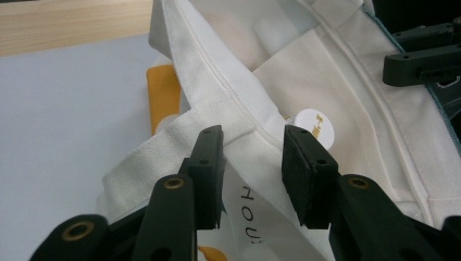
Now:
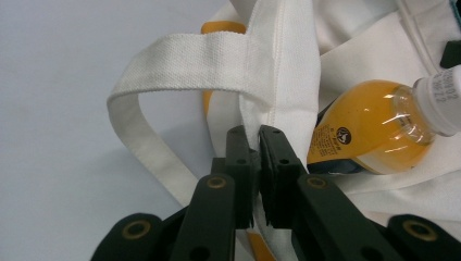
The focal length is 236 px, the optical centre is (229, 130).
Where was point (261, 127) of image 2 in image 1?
moved
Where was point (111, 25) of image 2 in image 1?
[71, 77]
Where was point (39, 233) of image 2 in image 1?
out of view
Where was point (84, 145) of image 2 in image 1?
[50, 184]
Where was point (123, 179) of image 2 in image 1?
[86, 210]
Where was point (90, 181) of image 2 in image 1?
[57, 214]
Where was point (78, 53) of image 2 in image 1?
[43, 106]
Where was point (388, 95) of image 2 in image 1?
moved
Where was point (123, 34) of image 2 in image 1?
[82, 84]
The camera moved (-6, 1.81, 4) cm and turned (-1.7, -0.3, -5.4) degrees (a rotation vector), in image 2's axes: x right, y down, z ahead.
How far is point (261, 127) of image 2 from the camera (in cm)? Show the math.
Match in image 1: it moved, so can't triangulate
Depth by eye ≈ 10.6 cm
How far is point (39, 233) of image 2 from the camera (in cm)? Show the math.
Match in image 1: out of view, so can't triangulate
Depth by eye ≈ 16.7 cm
